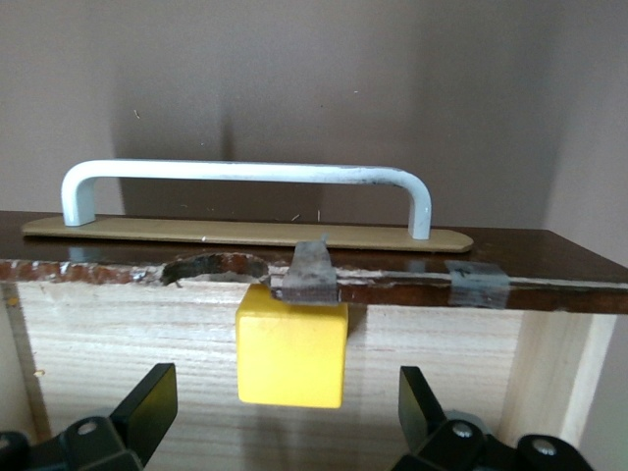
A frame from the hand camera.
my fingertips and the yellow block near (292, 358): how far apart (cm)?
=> About 0.7cm straight-line.
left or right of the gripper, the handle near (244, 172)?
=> Left for the handle near (244, 172).
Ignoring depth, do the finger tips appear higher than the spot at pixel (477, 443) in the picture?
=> Yes.
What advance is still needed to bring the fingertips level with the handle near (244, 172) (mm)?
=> Around 6mm to go.
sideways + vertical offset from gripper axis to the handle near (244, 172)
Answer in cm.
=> Move the gripper 1.9cm to the left and 8.7cm up.
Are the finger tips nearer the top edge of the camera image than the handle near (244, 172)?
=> No.
